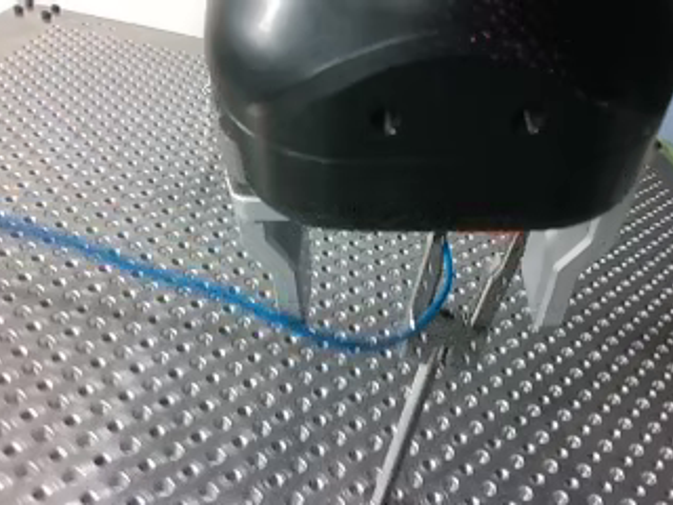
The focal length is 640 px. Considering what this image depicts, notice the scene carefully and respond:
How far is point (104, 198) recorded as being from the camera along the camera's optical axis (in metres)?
0.480

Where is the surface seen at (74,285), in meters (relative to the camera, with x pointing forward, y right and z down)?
(0.397, -0.158, 0.020)

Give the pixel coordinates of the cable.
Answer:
(179, 285)

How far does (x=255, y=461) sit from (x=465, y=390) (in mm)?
136

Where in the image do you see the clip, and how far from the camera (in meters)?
[455,335], 0.232 meters

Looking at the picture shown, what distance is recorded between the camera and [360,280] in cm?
45.6

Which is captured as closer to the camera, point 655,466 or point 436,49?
point 436,49

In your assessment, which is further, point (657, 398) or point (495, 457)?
point (657, 398)

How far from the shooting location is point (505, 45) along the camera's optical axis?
0.074m

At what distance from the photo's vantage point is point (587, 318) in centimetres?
47.1

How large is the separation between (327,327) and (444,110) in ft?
1.101

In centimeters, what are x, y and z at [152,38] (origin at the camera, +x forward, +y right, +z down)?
(78.0, -21.8, -25.3)

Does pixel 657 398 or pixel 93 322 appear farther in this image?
pixel 657 398

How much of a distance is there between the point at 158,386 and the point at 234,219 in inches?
6.90

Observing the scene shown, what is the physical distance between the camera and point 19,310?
372 millimetres

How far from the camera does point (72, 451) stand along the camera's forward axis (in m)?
0.303

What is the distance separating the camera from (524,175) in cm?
8.8

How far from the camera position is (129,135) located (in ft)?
1.863

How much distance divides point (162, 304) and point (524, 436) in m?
0.229
